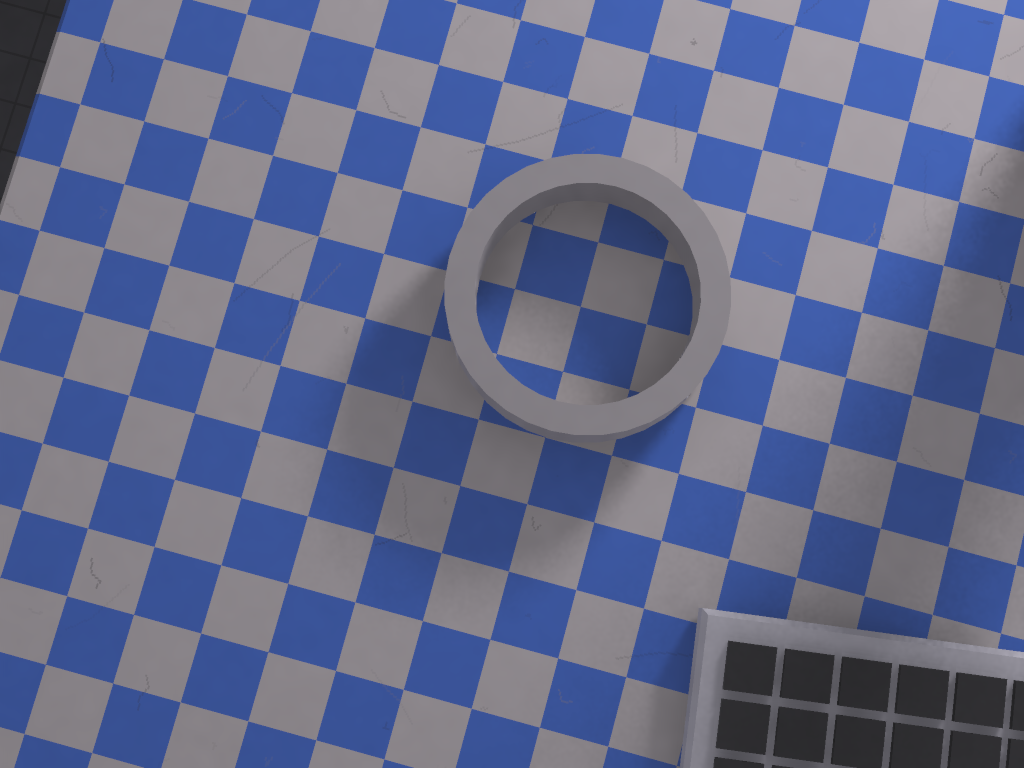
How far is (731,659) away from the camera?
1.719 feet

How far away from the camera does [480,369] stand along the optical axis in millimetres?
531

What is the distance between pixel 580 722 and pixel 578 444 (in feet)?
0.309

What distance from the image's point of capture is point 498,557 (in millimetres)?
546

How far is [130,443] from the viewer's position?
0.551 m

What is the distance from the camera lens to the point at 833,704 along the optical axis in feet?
1.723

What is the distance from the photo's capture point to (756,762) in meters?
0.522

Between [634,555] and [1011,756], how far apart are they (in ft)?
0.455

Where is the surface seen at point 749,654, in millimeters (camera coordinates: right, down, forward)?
(78, 89, 524)

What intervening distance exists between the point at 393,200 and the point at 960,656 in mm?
248

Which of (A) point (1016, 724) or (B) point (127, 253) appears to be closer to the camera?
(A) point (1016, 724)

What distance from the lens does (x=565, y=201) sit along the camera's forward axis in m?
0.562

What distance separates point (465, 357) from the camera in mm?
531

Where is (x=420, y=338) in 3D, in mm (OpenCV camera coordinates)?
(-32, -16, 556)

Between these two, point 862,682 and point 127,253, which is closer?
point 862,682

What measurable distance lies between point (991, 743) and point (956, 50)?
0.795 ft

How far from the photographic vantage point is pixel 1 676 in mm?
540

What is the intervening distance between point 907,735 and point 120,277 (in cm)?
31.0

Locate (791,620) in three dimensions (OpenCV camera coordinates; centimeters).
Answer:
(9.3, 7.9, 53.1)
